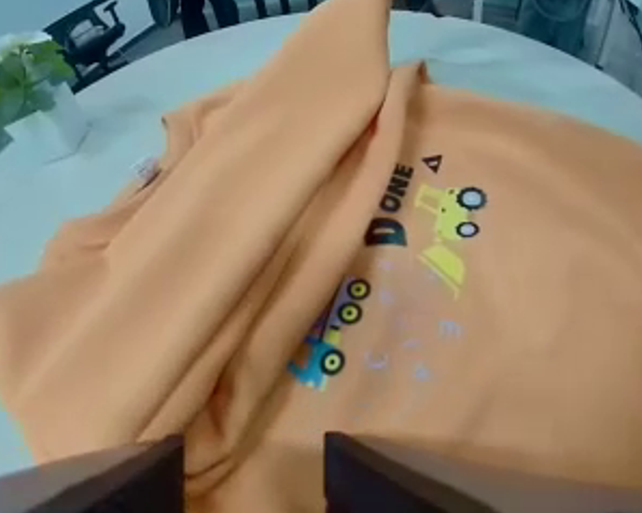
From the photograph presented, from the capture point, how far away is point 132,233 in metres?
0.18

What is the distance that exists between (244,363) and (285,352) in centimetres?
1.9

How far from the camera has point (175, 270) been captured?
0.15 m

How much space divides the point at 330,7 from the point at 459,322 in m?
0.24

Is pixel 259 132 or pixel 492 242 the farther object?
pixel 259 132

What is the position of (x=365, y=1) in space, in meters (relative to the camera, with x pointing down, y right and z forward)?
(-0.194, 0.041, 0.219)

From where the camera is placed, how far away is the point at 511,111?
0.22m

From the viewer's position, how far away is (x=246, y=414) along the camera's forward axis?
0.12 m

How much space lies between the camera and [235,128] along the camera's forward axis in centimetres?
22.0

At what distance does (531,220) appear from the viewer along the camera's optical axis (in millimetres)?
180

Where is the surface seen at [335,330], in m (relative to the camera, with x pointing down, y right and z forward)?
(0.035, 0.007, 0.153)

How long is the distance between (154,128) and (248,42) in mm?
216

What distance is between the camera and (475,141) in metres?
0.22

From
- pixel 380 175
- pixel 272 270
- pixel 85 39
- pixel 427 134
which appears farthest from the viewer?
pixel 85 39

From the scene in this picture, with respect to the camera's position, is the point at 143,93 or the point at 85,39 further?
the point at 85,39

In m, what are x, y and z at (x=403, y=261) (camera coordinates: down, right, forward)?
(0.003, 0.044, 0.173)

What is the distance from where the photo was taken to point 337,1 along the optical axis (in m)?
0.22

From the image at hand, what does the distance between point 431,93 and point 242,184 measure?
0.524ft

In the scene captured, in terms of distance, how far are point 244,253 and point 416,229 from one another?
0.10m

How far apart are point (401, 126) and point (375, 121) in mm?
17

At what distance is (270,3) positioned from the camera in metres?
2.54

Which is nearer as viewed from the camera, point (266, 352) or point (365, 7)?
point (266, 352)

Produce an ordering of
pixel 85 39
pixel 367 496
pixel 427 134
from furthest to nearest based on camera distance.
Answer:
pixel 85 39 > pixel 427 134 > pixel 367 496
